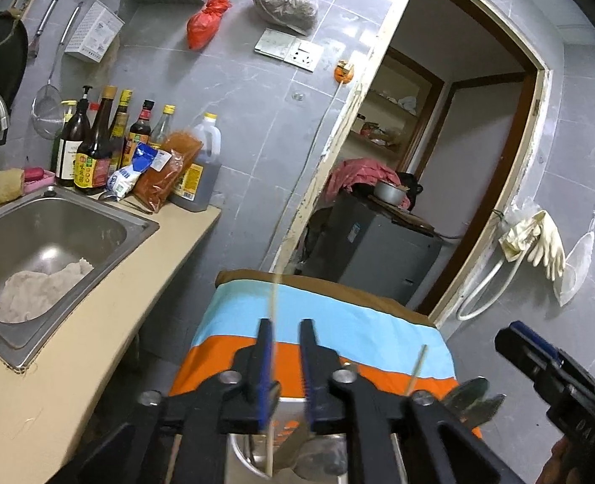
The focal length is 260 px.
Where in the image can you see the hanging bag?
[207,20]

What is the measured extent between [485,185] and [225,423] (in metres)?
1.479

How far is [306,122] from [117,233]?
0.537 meters

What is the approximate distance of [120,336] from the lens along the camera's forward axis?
23.5cm

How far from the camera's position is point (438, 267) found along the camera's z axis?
4.169ft

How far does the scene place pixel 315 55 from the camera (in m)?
0.567

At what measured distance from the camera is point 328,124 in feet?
2.157

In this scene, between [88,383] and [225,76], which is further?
[225,76]

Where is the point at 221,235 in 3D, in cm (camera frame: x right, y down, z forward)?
(-22.8, -2.2, 75.6)

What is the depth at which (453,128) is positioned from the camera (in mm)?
1473

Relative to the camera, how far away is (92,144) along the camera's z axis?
1.404 ft

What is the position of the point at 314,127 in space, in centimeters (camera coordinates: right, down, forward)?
(4.7, -31.3, 65.8)

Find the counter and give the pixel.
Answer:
(92, 334)

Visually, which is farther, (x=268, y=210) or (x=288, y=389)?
(x=268, y=210)

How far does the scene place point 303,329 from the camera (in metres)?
0.109

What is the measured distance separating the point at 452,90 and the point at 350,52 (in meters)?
1.596

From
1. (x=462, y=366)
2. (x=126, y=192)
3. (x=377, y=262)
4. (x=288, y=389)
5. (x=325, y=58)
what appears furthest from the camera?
(x=377, y=262)

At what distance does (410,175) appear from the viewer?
176.8 centimetres

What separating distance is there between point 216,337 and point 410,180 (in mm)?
1816
